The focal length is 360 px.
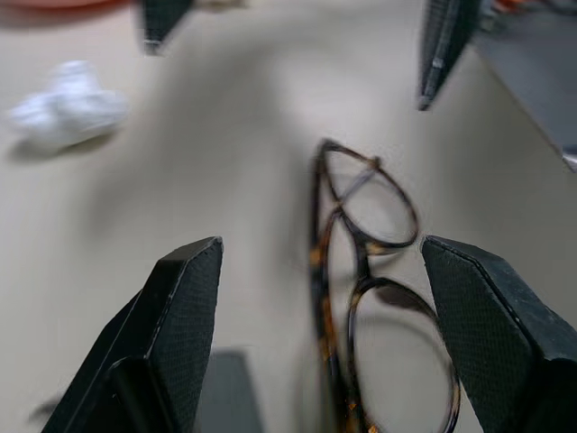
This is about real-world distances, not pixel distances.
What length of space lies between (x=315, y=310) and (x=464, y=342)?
0.206 feet

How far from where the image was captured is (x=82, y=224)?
0.526ft

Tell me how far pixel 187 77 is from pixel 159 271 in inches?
6.72

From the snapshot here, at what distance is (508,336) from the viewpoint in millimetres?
63

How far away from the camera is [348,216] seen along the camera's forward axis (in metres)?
0.16

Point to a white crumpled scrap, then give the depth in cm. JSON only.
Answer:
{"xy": [66, 115], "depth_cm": 18.5}

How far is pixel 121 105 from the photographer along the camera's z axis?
197mm

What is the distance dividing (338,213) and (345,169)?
0.03 m

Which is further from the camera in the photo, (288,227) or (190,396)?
(288,227)

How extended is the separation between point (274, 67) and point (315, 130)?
0.195 ft

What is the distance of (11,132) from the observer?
0.19 m

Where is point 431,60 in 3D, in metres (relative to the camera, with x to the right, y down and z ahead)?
(0.040, -0.044, 0.098)

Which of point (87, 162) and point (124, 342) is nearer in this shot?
point (124, 342)

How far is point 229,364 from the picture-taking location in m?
0.12

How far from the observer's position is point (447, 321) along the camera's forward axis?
0.09 meters

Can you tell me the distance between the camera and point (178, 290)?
0.230 feet

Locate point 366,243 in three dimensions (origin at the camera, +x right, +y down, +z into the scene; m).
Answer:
(0.032, 0.011, 0.149)

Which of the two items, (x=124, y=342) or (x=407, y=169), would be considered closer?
(x=124, y=342)
